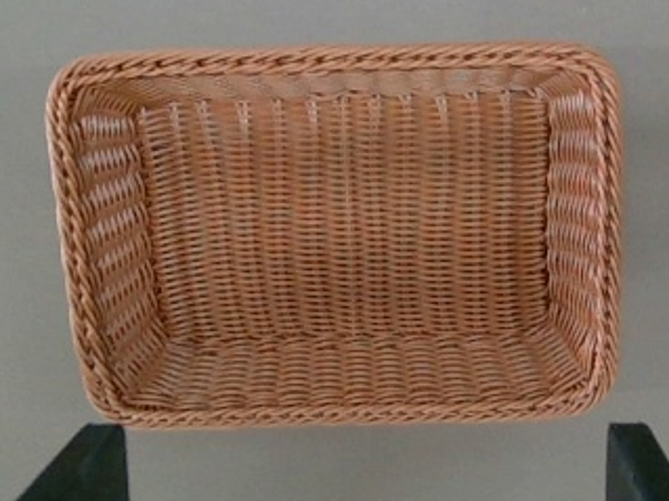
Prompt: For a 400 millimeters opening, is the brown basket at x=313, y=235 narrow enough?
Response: Yes.

